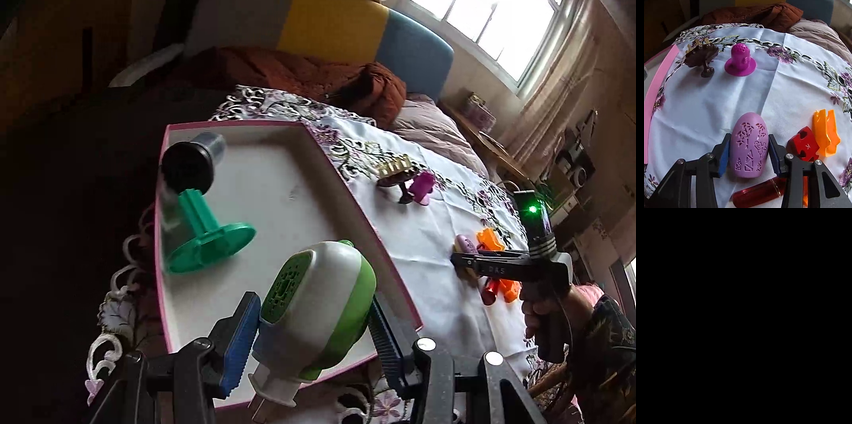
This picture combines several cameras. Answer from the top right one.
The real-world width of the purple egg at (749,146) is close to 41 mm.
